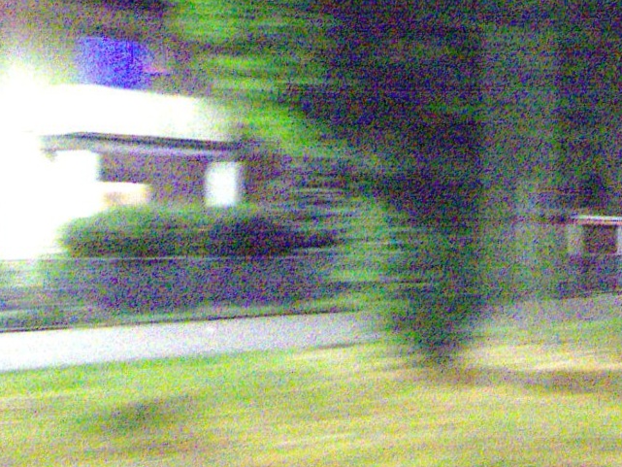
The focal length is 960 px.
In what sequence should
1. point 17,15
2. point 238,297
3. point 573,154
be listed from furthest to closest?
point 17,15, point 238,297, point 573,154

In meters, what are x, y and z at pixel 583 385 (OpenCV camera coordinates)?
(2.16, 1.16, 7.36)

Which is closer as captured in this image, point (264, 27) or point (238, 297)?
point (264, 27)

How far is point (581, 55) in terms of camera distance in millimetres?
8153

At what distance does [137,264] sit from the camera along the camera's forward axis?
17.6 meters

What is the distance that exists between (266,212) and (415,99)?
1073 centimetres

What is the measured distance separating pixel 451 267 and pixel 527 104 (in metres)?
2.10

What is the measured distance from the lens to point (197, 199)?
18204 millimetres

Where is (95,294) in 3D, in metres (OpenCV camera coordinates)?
(-3.61, 1.00, 16.64)

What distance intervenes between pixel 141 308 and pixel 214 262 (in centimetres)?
215

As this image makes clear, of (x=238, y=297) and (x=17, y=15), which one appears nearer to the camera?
(x=238, y=297)

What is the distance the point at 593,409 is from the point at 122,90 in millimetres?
14035

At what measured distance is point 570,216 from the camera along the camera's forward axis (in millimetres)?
30027

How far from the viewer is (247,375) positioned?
7857 mm

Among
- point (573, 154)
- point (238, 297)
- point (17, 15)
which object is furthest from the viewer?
point (17, 15)

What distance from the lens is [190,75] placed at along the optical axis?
21647 mm

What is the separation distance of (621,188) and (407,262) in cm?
3043

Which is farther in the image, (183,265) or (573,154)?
(183,265)

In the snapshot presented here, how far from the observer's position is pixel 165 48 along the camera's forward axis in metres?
21.3

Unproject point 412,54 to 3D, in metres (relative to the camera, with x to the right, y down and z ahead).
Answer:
(0.86, -1.42, 7.90)

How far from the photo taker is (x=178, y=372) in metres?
8.19

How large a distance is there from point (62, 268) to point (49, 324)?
8.97ft

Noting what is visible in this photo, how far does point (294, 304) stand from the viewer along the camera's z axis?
17640 mm
